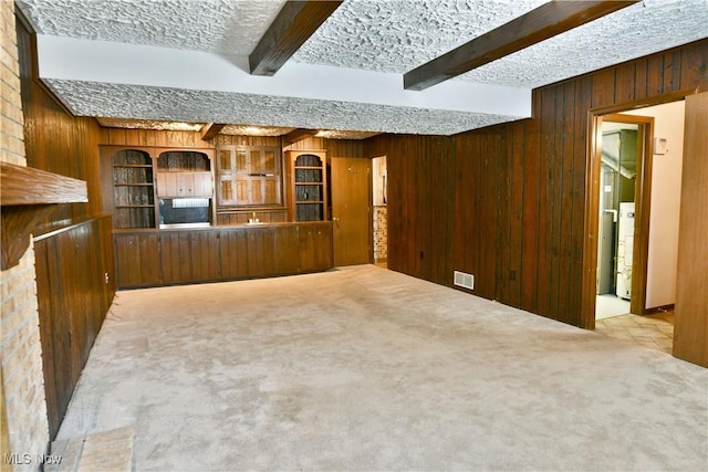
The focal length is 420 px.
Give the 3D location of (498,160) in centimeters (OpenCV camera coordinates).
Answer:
(165, -86, 486)

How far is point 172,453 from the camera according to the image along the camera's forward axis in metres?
2.15

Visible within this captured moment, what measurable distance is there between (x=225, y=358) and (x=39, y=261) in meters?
1.59

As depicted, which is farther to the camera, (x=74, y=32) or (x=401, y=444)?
(x=74, y=32)

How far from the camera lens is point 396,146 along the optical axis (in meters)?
6.98

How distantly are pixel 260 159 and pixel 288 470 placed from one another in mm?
5936

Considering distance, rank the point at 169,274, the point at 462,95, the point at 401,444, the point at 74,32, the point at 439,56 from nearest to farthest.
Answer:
1. the point at 401,444
2. the point at 74,32
3. the point at 439,56
4. the point at 462,95
5. the point at 169,274

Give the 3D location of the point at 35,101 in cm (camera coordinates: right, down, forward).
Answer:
(-197, -83, 262)

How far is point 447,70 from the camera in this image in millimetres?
3125

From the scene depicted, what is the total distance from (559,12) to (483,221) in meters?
3.08

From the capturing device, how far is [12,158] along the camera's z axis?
6.07 ft

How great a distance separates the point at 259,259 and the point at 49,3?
188 inches

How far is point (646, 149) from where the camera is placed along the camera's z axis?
4.38 metres

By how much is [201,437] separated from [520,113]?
12.9 ft

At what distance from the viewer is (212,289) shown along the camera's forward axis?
6.02 metres

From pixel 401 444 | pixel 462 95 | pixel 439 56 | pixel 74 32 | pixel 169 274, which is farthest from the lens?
pixel 169 274

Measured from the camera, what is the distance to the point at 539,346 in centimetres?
351

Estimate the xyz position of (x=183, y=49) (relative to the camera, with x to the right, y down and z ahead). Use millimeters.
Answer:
(-1191, -1303, 2957)

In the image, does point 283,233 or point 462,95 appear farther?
point 283,233

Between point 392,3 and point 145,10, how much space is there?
1352 mm

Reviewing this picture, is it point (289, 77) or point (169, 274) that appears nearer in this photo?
point (289, 77)

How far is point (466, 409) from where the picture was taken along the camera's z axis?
252 cm

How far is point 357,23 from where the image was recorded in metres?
2.54
